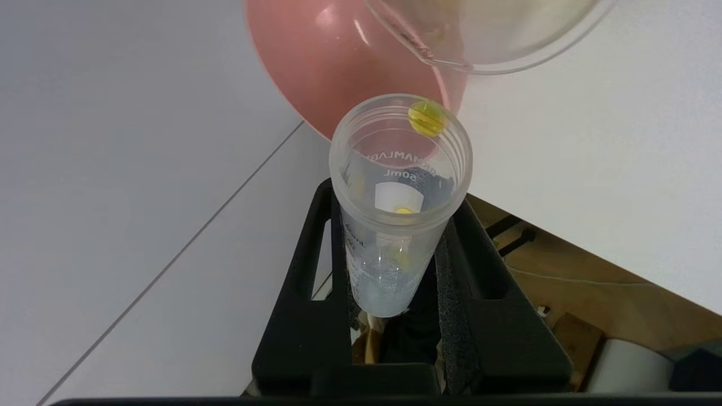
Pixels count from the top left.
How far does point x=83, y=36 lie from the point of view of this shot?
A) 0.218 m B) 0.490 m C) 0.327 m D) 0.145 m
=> A
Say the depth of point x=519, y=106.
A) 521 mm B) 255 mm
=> B
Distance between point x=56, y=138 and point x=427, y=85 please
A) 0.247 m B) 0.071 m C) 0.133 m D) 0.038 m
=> A
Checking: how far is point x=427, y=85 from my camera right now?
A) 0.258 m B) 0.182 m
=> A
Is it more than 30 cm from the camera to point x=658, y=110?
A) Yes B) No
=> B
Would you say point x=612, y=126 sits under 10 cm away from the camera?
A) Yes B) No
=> B
